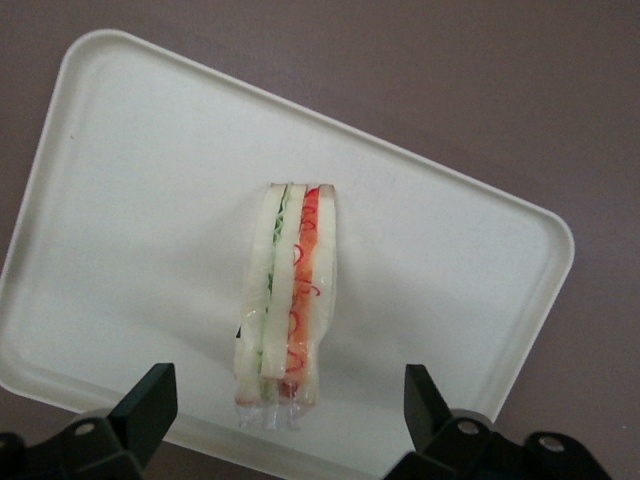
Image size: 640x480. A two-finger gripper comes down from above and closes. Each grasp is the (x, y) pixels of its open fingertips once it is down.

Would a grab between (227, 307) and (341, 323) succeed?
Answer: Yes

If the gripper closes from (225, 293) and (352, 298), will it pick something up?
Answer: Yes

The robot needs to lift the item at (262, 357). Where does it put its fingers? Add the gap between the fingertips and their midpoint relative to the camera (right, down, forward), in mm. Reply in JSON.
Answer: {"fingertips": [[226, 292], [348, 309]], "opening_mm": 72, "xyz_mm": [-20, 33, 229]}

